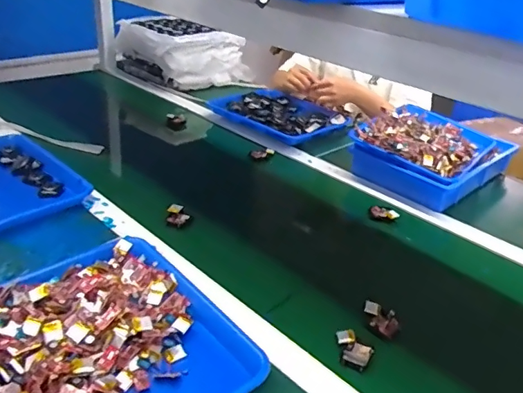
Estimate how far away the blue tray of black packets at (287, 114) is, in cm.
132.2
